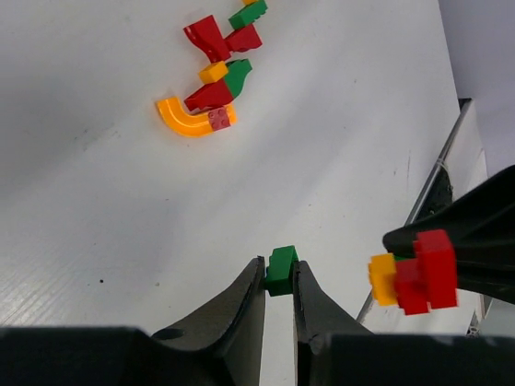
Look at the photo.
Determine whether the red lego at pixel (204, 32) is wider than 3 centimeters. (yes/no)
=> No
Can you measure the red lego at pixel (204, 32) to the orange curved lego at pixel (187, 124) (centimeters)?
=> My estimate is 6.9 centimeters.
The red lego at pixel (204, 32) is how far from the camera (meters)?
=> 0.261 meters from the camera.
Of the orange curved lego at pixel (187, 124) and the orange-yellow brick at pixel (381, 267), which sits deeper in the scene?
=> The orange curved lego sits farther back.
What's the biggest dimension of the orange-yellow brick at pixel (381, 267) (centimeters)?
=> About 2.1 centimeters.
